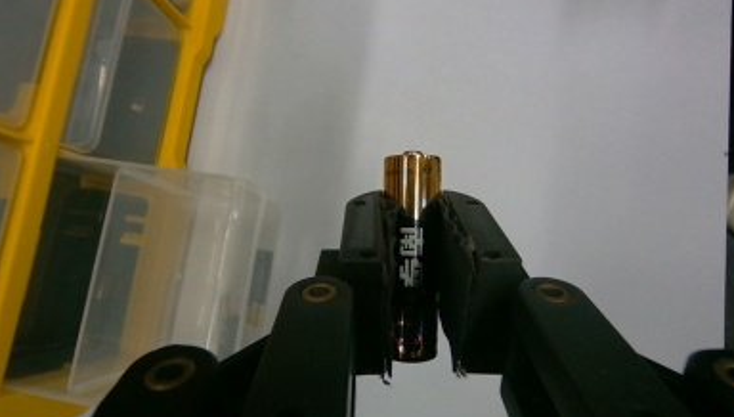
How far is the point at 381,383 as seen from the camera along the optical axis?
27.2 centimetres

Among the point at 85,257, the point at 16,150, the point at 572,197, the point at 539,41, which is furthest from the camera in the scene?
the point at 539,41

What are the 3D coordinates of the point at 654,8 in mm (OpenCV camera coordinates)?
(202, -140, 288)

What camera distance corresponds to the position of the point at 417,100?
0.991 ft

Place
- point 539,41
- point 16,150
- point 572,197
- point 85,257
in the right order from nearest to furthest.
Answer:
point 16,150, point 85,257, point 572,197, point 539,41

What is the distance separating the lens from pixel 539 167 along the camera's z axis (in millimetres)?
281

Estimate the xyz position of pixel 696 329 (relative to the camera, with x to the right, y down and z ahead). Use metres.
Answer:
(0.204, 0.075, 0.251)

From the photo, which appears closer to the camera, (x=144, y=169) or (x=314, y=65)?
(x=144, y=169)

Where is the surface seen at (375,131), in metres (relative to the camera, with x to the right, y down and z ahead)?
(0.006, -0.056, 0.303)

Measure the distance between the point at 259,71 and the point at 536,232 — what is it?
237 millimetres

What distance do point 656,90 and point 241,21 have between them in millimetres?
310

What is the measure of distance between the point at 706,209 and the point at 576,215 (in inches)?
3.14

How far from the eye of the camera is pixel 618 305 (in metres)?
0.260

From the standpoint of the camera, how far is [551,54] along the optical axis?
11.55 inches

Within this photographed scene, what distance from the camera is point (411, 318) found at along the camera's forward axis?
0.088 m

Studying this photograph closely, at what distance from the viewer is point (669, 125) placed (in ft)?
0.896

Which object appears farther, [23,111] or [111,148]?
[111,148]

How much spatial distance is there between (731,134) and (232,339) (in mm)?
362

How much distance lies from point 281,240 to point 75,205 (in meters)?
0.124

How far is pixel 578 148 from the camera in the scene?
11.01 inches

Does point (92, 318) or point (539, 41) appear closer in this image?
point (92, 318)

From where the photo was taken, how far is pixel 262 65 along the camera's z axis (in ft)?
1.068

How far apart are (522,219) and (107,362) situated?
0.857 feet
